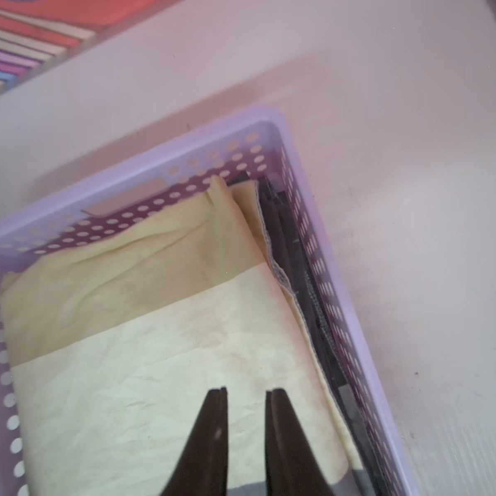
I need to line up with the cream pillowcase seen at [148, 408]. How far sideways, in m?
0.067 meters to the left

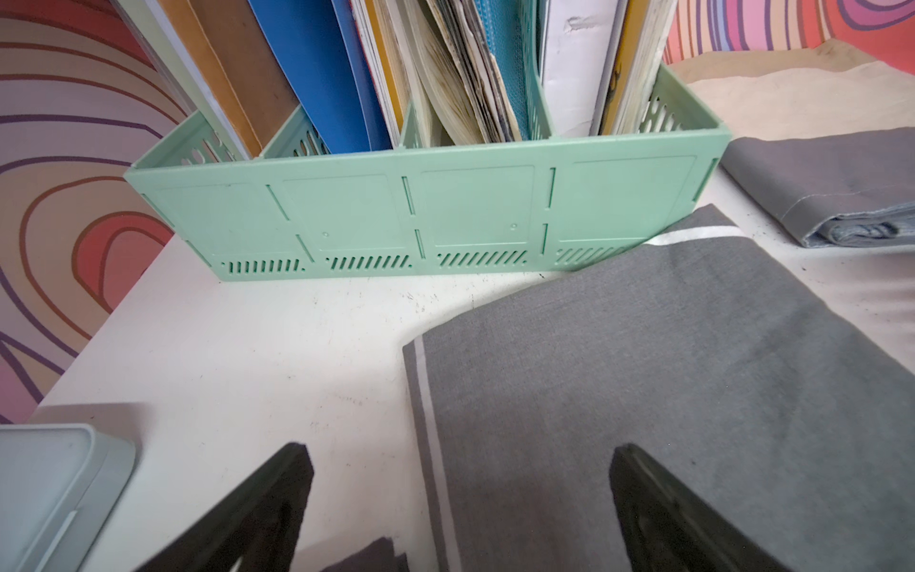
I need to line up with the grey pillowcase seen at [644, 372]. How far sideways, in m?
0.090 meters to the right

